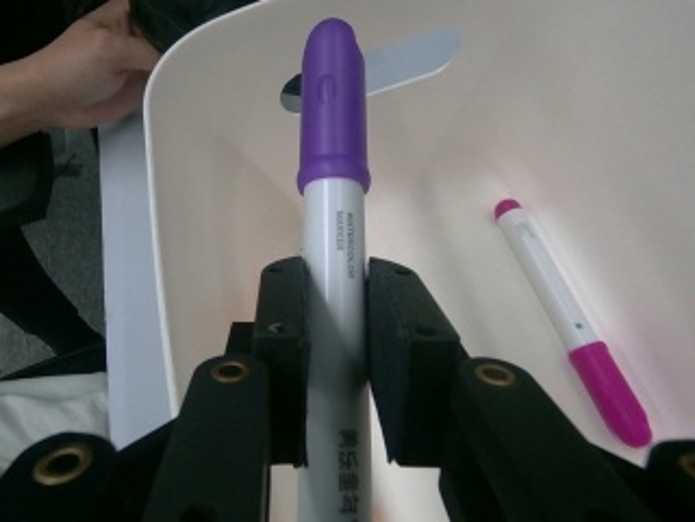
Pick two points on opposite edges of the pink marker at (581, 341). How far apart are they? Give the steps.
Real span ≈ 13.2 cm
Opposite edges: (502, 204), (641, 445)
Span in pixels = √((641 - 502)² + (445 - 204)²) = 278 px
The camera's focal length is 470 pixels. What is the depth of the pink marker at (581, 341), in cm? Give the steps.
Depth = focal length × real span / span in pixels = 470 × 13.2 / 278 = 22.3 cm
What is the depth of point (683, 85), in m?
0.16
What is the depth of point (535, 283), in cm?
24.2
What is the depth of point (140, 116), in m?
0.38
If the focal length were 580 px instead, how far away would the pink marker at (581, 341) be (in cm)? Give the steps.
Depth = focal length × real span / span in pixels = 580 × 13.2 / 278 = 27.5 cm
